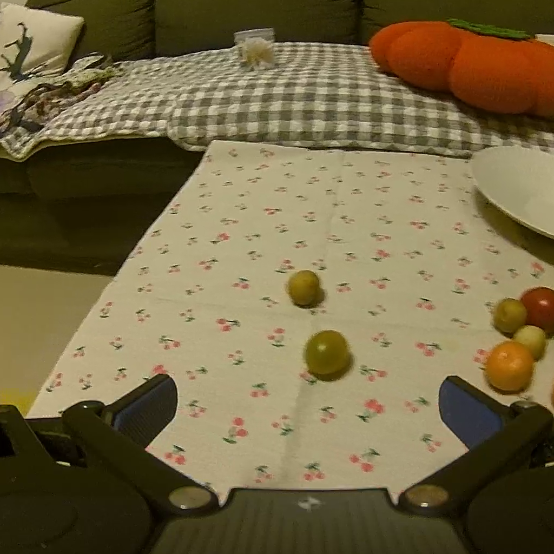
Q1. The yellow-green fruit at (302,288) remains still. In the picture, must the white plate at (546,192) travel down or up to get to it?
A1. down

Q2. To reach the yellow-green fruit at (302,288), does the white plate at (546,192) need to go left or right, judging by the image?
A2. left

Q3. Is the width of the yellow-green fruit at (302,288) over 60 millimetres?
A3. no

